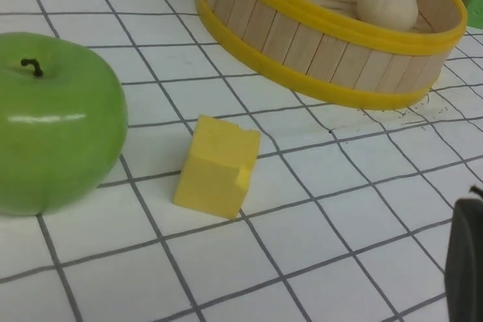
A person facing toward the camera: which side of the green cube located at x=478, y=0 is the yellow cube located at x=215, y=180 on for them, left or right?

Right

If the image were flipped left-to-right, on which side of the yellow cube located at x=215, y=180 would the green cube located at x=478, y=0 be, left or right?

Left

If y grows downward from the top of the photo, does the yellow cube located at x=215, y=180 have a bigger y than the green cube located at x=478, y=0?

Yes

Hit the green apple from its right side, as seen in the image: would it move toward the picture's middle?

No

